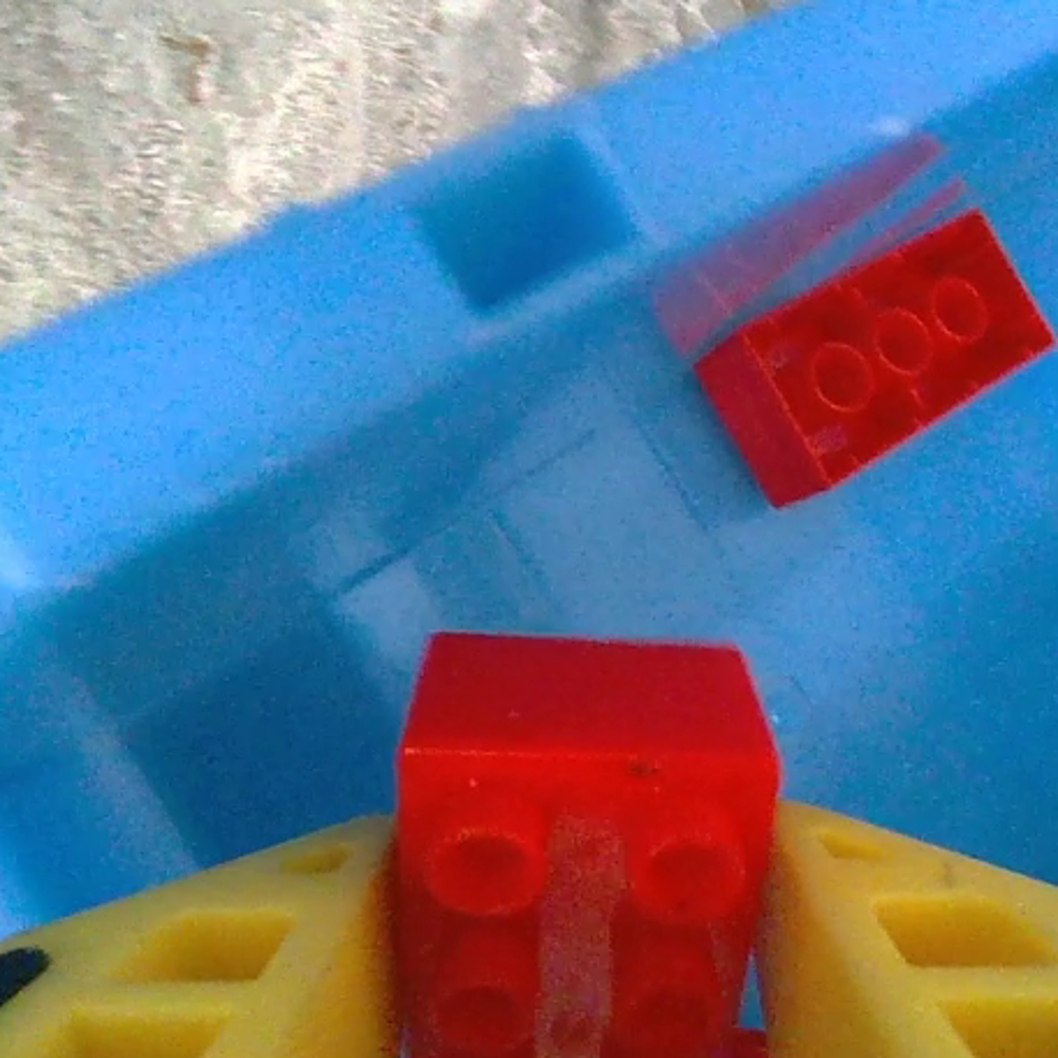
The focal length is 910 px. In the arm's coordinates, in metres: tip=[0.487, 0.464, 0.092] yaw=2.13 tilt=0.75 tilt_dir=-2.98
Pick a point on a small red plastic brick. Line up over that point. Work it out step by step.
Small red plastic brick: at (836, 376)
Where the gripper would land: (585, 852)
Error right in the picture ≈ 0.063 m
Error up in the picture ≈ 0.074 m
Picture right, in the arm's axes = (cos(yaw), sin(yaw)) = (cos(2.13), sin(2.13)) = (-0.531, 0.848)
Picture up, in the arm's axes = (-sin(yaw), cos(yaw)) = (-0.848, -0.531)
Move = error right × picture right + error up × picture up = 0.063 × (-0.531, 0.848) + 0.074 × (-0.848, -0.531) = (-0.096, 0.014) m
Target = tip + move = (0.487, 0.464) + (-0.096, 0.014) = (0.391, 0.478) m
Length of the move = √((-0.096)² + 0.014²) = 0.097 m
Lined up before the move (within 0.02 m)? 0.097 ≥ 0.02, so no
